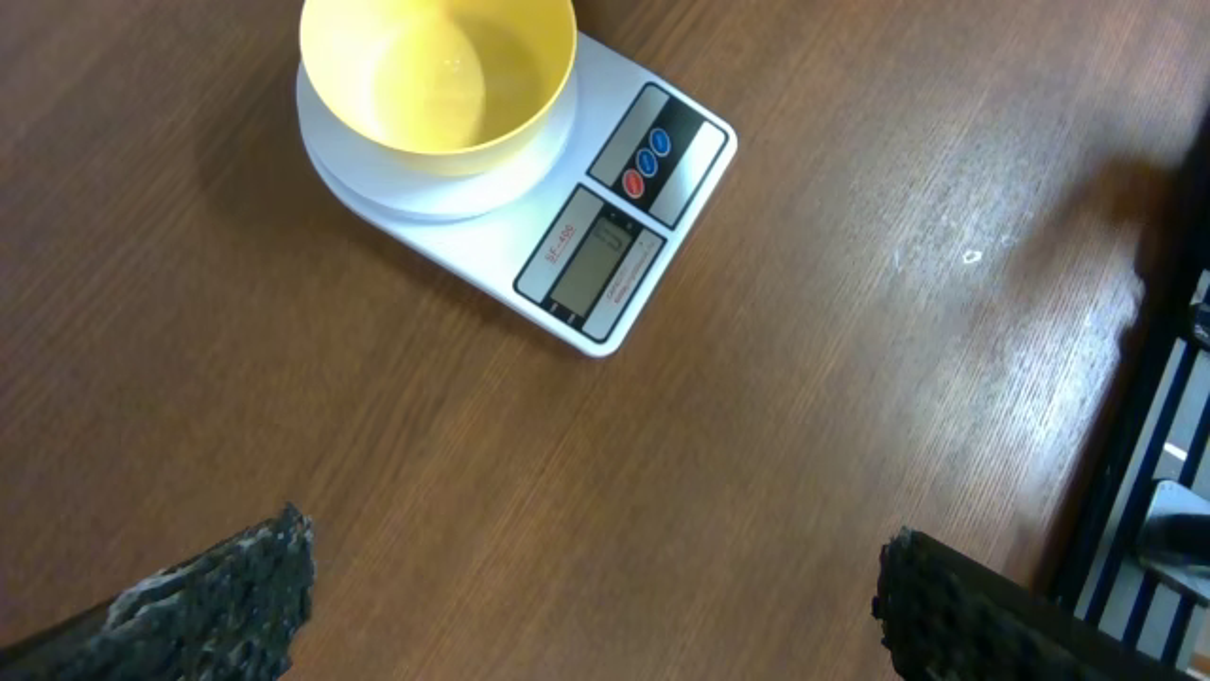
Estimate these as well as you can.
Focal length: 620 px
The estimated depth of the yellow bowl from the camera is 310 mm.
